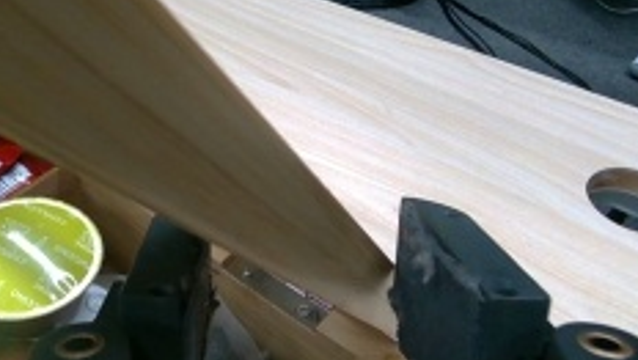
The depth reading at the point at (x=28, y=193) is 21.6 centimeters.
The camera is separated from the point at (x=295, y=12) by 47.7 centimeters.
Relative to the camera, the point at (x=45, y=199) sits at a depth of 21.2 centimeters.
